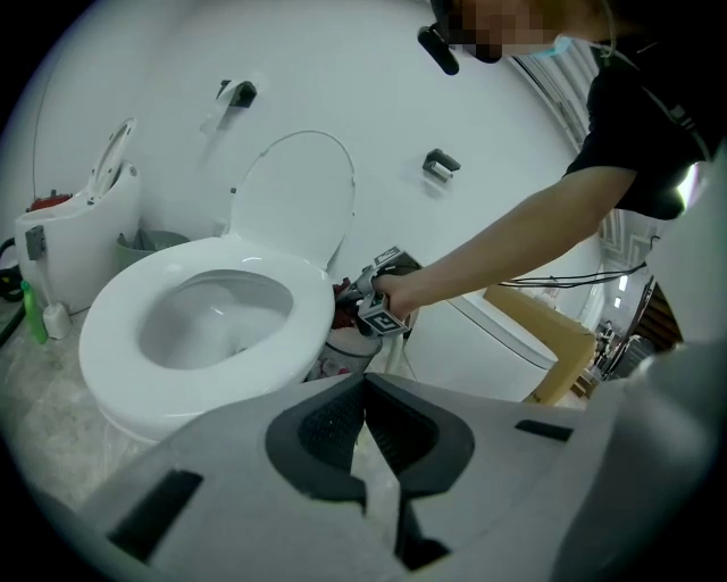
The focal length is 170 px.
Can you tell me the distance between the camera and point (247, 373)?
0.423 ft

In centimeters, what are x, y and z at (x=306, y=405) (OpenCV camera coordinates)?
(-2.6, 5.2, 6.8)

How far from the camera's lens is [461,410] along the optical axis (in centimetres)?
6.2

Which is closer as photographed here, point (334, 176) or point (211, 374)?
point (211, 374)

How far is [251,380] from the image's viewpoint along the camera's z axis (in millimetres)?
125

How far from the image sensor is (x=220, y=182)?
62.7cm

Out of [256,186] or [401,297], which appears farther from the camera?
[256,186]

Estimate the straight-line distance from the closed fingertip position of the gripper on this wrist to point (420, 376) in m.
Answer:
0.869

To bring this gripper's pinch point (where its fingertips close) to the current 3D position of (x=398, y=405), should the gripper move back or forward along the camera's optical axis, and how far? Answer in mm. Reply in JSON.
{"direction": "back", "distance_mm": 37}

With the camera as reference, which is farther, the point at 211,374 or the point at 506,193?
the point at 506,193

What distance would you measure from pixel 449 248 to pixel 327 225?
0.827m

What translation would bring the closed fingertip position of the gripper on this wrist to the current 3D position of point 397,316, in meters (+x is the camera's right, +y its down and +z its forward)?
(0.044, -0.015, 0.154)

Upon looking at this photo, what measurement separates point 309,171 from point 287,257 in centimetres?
28.1

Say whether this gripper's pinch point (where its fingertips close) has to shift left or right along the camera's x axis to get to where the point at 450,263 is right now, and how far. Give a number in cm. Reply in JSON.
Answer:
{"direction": "right", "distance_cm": 11.5}

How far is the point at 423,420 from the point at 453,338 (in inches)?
29.13

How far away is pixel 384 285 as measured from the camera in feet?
0.925

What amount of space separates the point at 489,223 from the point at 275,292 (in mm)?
1319

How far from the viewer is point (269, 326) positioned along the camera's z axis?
447 millimetres

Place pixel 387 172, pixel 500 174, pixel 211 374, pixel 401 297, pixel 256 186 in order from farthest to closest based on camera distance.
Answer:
pixel 500 174 > pixel 387 172 > pixel 256 186 > pixel 401 297 > pixel 211 374

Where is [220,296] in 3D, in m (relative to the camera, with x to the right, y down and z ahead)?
(-0.378, 0.011, 0.378)

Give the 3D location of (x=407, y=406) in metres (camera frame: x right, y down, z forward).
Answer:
(0.020, 0.052, 0.069)

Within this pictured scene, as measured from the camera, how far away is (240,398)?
105 millimetres

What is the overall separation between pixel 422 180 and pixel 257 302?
0.970m

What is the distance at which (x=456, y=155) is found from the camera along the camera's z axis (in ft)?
2.558

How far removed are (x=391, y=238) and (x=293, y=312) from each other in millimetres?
762

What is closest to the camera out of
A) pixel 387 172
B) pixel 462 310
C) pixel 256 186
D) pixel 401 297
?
pixel 401 297

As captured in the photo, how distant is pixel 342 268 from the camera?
0.930 meters
